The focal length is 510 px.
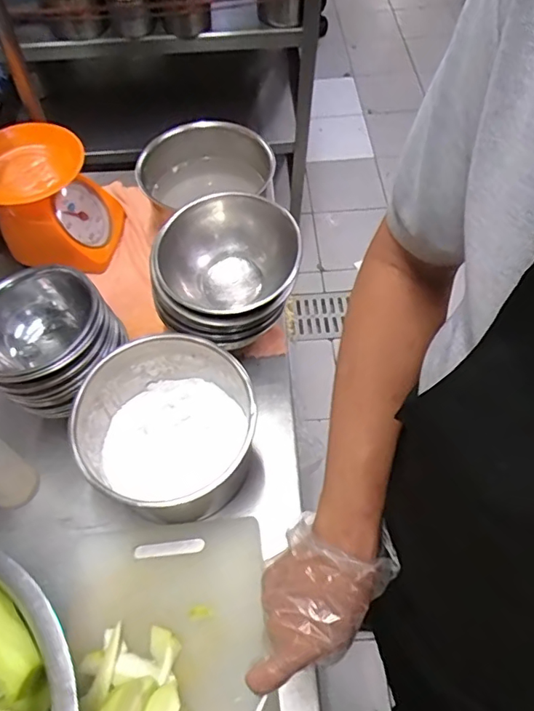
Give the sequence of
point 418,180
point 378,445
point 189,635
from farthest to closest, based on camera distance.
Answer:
point 189,635 → point 378,445 → point 418,180

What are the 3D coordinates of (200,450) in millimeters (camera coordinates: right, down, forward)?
(-84, 119, 631)

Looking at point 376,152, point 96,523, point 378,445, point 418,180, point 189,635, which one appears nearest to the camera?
point 418,180

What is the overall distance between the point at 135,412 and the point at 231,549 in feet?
0.685

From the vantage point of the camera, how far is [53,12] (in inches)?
47.37

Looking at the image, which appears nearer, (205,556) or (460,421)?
(460,421)

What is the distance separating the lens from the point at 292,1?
1.250m

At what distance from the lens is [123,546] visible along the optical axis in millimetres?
573

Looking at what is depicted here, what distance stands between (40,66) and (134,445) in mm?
1275

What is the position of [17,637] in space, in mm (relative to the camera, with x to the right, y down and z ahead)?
(-210, 237, 413)

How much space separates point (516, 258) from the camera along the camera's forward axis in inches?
9.67

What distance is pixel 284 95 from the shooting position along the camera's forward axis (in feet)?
5.744

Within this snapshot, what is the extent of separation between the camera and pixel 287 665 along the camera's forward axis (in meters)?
0.400

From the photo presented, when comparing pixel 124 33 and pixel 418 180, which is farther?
pixel 124 33

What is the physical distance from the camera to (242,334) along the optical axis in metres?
0.619

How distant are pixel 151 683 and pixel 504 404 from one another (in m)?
0.434

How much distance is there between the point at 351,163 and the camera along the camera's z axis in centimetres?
268.7

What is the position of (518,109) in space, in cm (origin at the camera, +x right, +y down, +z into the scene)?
(11.8, -11.6, 24.6)

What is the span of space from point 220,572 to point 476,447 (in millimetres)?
376

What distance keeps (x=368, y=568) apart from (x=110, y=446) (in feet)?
1.150

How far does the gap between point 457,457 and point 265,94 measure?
1738mm

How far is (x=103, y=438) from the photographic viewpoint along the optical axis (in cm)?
62.1

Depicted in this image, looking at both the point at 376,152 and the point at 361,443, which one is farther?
the point at 376,152
